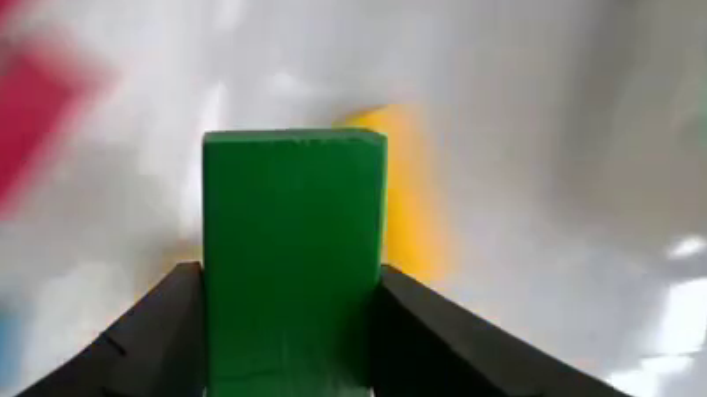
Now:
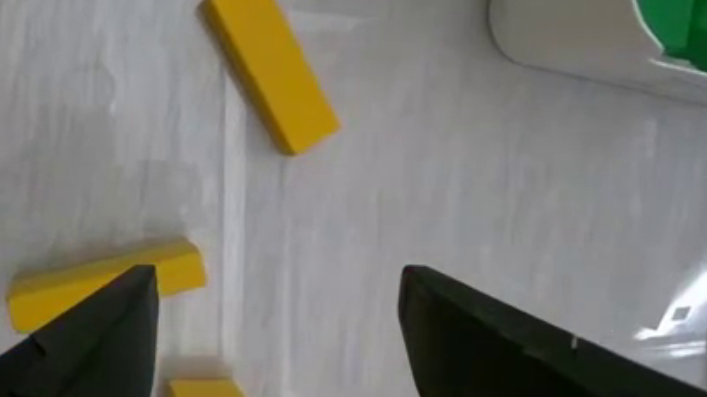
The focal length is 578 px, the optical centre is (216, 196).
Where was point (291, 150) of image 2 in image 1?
hidden
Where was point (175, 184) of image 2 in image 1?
hidden
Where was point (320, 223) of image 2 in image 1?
hidden
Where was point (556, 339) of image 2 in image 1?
on the gripper
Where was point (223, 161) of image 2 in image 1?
hidden
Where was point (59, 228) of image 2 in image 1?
hidden
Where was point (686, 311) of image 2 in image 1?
out of view
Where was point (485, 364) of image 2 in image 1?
on the gripper
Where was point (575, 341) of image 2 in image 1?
on the gripper
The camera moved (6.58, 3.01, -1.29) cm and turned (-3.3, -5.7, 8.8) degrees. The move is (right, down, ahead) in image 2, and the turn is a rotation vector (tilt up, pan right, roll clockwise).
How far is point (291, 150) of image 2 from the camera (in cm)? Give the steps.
Same point in image 1: hidden, so can't triangulate
Estimated depth ≈ 24.6 cm
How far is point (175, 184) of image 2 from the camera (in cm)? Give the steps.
Same point in image 1: hidden, so can't triangulate
Estimated depth ≈ 25.0 cm
